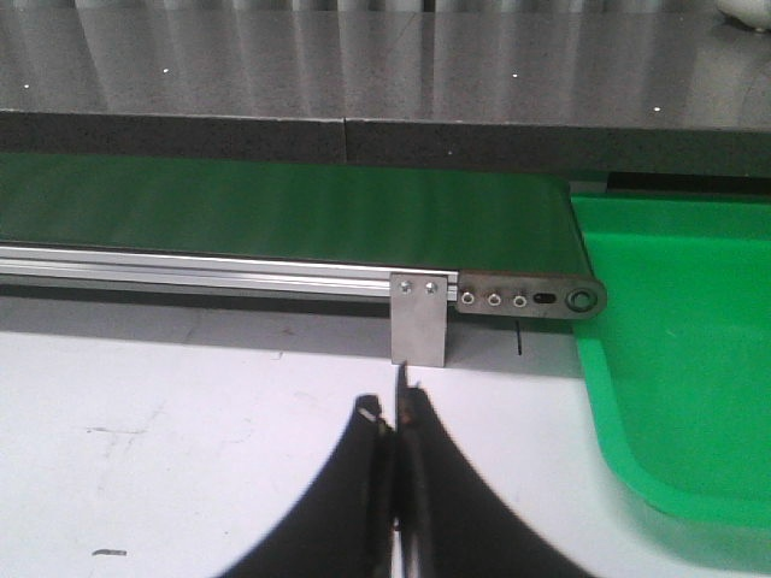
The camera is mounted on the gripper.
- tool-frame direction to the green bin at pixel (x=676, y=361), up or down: Down
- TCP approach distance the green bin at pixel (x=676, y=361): 24 cm
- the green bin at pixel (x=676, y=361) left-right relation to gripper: Right
